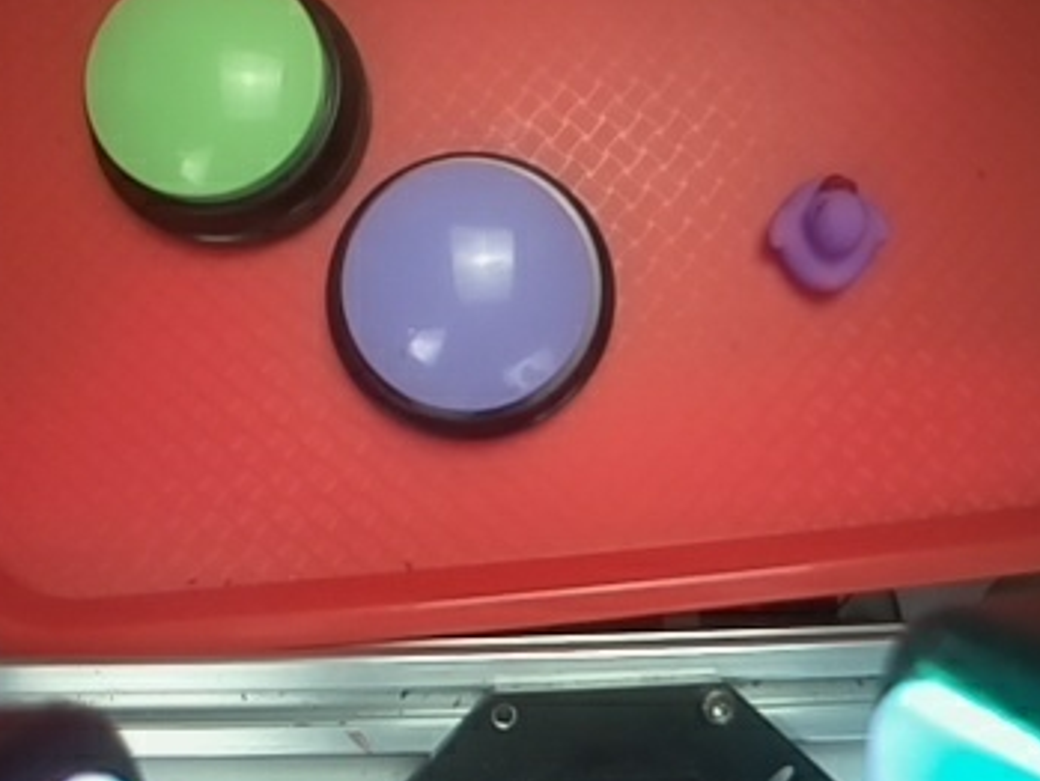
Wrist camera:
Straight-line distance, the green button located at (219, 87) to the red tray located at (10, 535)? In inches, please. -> 6.1 inches
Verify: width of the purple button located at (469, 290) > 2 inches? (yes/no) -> yes
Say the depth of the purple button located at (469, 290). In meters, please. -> 0.283 meters
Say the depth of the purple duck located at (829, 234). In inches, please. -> 11.4 inches
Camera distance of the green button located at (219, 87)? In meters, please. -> 0.282 meters
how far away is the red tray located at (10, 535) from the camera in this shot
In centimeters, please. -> 30.8 centimeters
